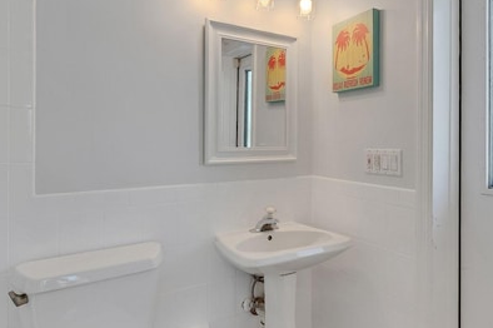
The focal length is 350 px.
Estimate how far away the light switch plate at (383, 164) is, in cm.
157.5
